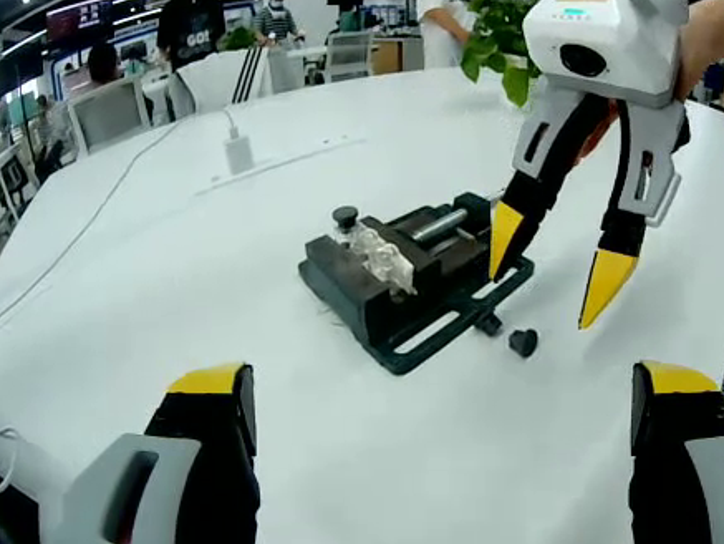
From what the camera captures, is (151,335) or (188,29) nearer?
(151,335)

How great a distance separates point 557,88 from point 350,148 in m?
0.40

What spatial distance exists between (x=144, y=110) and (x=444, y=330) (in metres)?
1.86

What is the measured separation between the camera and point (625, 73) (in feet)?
0.33

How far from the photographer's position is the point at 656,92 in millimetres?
99

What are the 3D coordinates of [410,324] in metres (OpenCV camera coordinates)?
(0.031, 0.035, 0.232)

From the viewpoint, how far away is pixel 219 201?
16.71 inches

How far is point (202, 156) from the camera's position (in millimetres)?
577

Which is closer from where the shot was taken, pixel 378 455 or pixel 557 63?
pixel 557 63

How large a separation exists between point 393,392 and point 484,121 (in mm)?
577

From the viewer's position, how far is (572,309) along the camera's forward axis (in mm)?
226

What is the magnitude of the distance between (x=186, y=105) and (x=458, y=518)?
1.13 metres

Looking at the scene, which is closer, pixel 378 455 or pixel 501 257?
pixel 378 455

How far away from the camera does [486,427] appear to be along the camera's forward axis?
0.569ft

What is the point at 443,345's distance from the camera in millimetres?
221

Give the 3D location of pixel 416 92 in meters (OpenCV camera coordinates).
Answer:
(0.136, -0.487, 0.856)

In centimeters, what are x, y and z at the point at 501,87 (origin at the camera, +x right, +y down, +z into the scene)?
(41.2, -56.4, 90.3)

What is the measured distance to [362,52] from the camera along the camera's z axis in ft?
9.14

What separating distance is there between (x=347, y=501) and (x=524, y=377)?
0.416 ft

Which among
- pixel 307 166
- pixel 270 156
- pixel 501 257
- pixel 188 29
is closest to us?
pixel 501 257

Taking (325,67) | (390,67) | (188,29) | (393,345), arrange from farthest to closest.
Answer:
(390,67), (325,67), (188,29), (393,345)

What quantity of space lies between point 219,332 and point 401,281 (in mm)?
144

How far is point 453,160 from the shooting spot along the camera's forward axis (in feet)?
1.50
